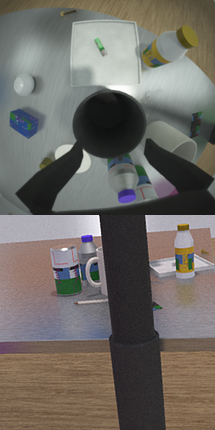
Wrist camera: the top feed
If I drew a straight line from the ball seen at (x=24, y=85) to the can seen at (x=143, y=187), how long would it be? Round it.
34 centimetres.

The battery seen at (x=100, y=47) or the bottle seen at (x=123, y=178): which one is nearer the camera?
The bottle.

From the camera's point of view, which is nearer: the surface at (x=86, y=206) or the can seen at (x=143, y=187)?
The can seen at (x=143, y=187).

